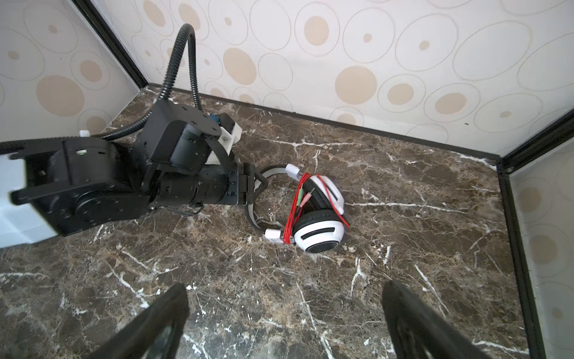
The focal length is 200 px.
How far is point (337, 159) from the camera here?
0.53 metres

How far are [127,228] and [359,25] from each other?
67.1 centimetres

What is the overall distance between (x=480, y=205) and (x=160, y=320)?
0.61 m

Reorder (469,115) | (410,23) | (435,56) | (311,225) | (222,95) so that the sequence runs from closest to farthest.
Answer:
(311,225) < (410,23) < (435,56) < (469,115) < (222,95)

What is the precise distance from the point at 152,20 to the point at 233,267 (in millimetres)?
656

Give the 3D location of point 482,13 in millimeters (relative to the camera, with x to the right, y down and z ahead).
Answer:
(330, -257, 339)

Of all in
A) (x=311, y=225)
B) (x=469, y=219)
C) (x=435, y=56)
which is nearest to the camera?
(x=311, y=225)

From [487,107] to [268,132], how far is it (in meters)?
0.53

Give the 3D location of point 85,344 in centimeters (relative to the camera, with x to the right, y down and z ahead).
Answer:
(-37.7, 29.5, 37.8)

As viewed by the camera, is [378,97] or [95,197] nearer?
[95,197]

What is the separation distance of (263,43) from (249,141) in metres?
0.24

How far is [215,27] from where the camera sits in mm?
520

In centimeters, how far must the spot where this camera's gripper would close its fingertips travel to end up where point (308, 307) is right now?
34.3

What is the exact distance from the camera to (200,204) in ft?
1.01

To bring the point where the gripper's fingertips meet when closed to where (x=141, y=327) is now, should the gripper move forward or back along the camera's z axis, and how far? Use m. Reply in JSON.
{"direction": "back", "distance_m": 0.028}

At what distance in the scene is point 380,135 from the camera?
561 millimetres

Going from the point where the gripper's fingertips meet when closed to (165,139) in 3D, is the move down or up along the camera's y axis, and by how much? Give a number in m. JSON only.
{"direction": "up", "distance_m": 0.085}

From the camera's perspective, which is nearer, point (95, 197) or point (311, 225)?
point (95, 197)

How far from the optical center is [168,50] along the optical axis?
627 mm

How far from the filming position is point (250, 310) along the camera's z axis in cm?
38.6

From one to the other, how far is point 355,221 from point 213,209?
13.07 inches

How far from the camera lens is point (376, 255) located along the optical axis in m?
0.42

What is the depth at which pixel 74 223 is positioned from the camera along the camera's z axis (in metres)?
0.18

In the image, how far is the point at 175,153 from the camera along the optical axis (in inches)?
8.45

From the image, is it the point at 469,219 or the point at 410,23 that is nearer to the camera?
the point at 410,23

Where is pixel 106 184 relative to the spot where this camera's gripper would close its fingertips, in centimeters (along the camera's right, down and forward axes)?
(-16.5, -4.4, 9.1)

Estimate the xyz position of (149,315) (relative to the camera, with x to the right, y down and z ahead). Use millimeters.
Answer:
(-49, 46, 71)
